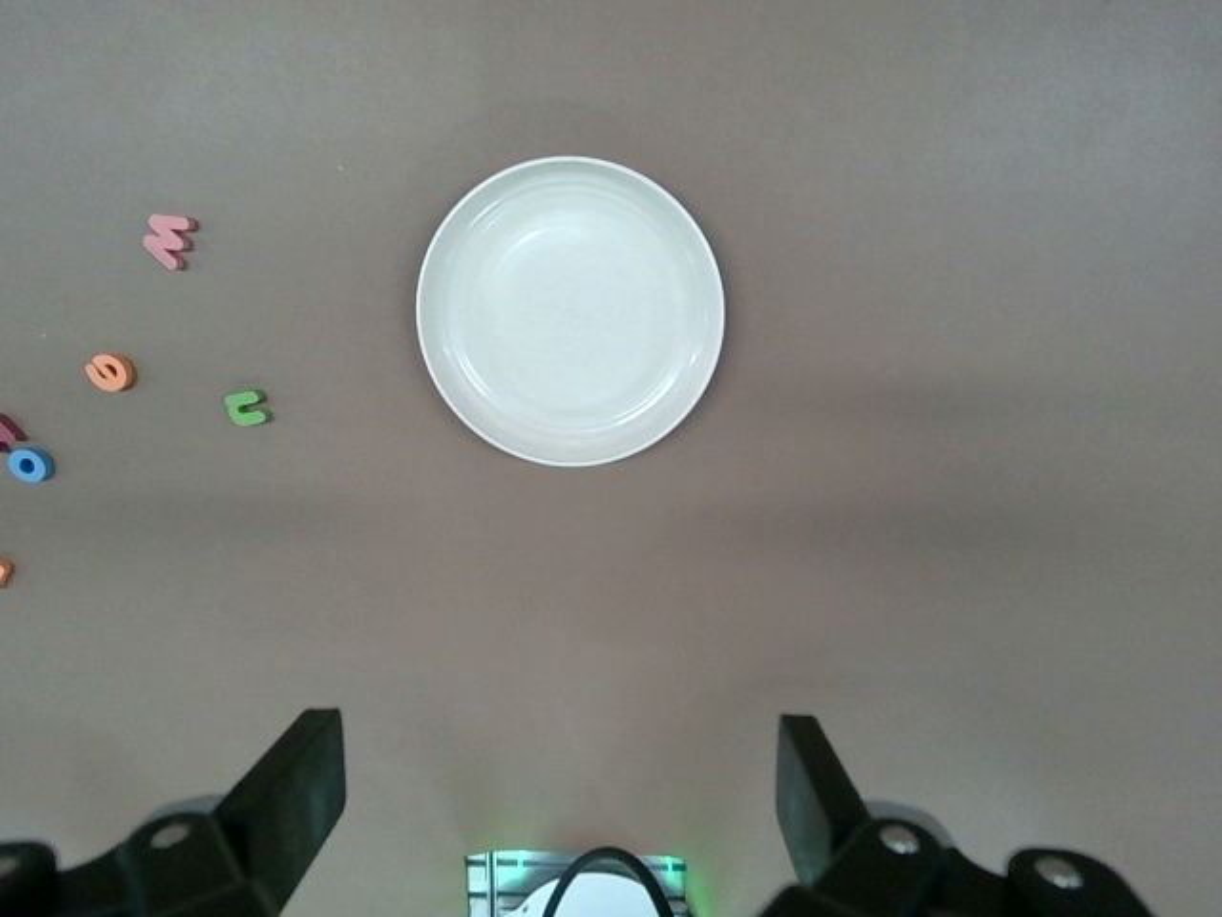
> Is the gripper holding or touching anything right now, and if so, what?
No, nothing between its fingers
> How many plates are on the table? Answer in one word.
One
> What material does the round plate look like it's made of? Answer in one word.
Ceramic
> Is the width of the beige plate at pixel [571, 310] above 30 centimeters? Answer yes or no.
no
